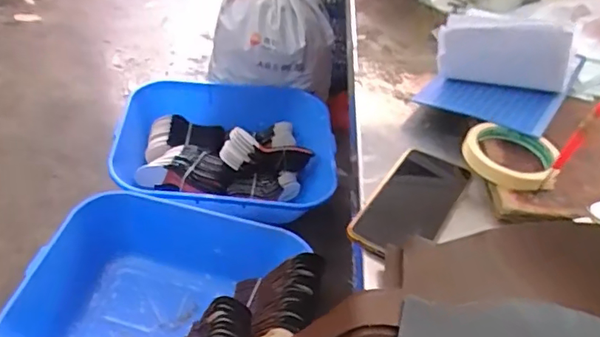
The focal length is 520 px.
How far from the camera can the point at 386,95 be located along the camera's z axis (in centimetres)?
69.9

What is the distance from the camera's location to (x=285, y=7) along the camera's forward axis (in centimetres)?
150.5

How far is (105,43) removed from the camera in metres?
2.03

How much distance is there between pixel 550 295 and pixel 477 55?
0.31 meters

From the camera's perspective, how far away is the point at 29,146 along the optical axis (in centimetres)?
154.0

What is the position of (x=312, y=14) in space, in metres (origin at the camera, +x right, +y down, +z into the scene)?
(0.026, -0.436, 1.530)

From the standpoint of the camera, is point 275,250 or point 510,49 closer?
point 510,49

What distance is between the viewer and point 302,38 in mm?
1555

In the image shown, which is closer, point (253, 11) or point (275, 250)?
point (275, 250)

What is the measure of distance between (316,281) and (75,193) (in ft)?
2.79

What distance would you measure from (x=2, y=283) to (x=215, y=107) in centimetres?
78.9

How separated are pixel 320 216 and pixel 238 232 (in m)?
0.29

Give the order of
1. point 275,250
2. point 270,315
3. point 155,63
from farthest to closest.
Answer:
point 155,63, point 275,250, point 270,315

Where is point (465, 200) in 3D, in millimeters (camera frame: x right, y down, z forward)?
(170, 35, 570)

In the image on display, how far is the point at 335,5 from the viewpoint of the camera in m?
1.78

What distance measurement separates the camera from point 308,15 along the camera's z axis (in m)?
1.52

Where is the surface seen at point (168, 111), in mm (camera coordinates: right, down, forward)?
(-414, -179, 1589)

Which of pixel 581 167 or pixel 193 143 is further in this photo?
pixel 193 143

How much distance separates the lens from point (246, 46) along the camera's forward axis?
1.52 metres

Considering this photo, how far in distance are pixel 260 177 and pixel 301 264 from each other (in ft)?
1.55

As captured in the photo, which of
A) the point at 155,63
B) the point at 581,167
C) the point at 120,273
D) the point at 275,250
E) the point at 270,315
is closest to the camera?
the point at 581,167

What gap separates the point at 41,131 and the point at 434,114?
1.37 metres

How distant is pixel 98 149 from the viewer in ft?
5.00
